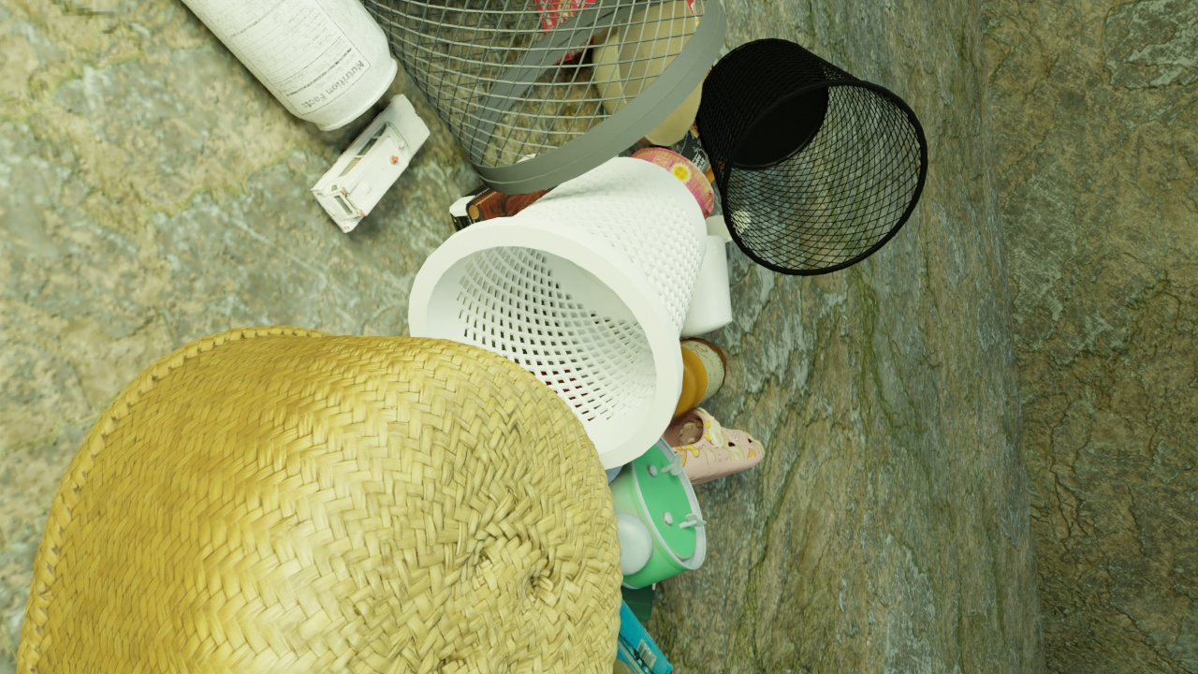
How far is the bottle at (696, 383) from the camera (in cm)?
89.5
